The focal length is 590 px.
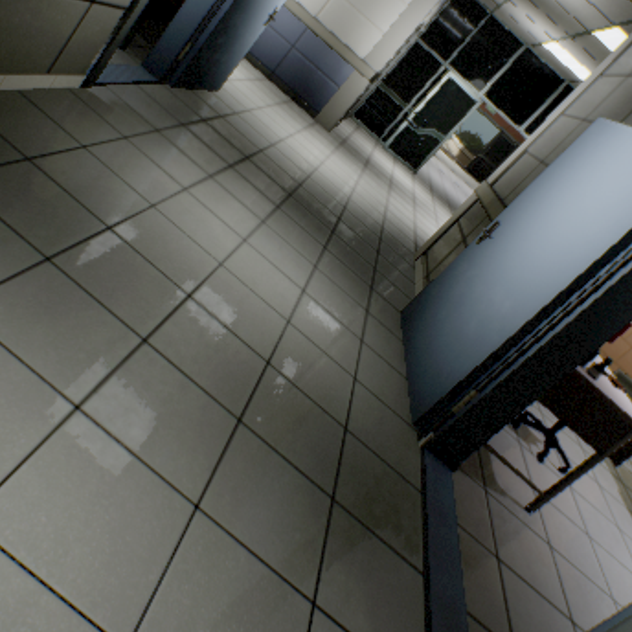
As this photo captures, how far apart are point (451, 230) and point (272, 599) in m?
4.82

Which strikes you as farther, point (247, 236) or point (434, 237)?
point (434, 237)

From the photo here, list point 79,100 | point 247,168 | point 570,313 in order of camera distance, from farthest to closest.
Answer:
point 247,168
point 79,100
point 570,313

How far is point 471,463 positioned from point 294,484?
165 centimetres

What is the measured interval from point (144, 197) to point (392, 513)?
205cm

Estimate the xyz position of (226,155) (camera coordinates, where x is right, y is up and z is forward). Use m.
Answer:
(-0.74, 1.35, 4.70)

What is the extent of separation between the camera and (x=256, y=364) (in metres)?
2.83

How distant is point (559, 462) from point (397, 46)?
6043 millimetres

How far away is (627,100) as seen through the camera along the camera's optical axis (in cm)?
440

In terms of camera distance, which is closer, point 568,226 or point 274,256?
point 568,226

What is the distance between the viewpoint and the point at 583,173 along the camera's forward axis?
3.61 m

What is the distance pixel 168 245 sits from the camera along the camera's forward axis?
303 centimetres

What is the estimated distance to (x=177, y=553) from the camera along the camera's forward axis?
72.3 inches

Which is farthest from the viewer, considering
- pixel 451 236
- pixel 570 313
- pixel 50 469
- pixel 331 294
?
pixel 451 236

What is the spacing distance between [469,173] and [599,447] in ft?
74.5

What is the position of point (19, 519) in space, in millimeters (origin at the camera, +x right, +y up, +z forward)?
(-755, -501, 1571)

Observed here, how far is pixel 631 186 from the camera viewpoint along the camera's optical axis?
3070mm

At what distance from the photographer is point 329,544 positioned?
2.33 meters

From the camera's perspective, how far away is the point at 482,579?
2898 millimetres

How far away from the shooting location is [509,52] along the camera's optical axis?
35.7ft

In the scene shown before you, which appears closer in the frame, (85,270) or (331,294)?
(85,270)

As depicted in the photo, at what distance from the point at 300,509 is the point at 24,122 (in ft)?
7.58

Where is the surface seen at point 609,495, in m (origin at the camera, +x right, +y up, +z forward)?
(2.41, -1.42, 5.15)
